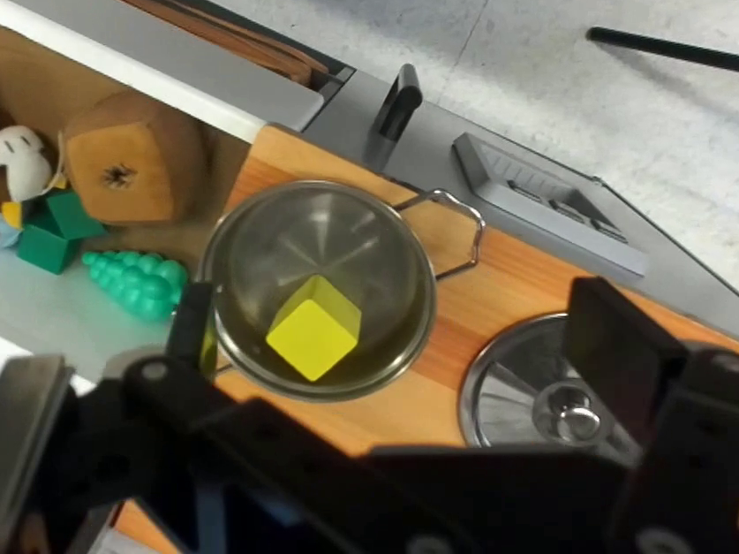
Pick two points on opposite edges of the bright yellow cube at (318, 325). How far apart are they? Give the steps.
Actual span ≈ 3.9 cm
Endpoints: (286, 362), (345, 297)
Span in pixels = √((345 − 286)² + (362 − 297)²) = 88 px
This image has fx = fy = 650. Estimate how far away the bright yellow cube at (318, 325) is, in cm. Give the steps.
Distance = focal length × actual span / span in pixels = 650 × 3.9 / 88 = 28.8 cm
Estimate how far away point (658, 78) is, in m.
0.763
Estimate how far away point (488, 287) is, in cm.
28.8
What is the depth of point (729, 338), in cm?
29.3
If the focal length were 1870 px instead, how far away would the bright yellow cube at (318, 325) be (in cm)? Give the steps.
Distance = focal length × actual span / span in pixels = 1870 × 3.9 / 88 = 82.9 cm
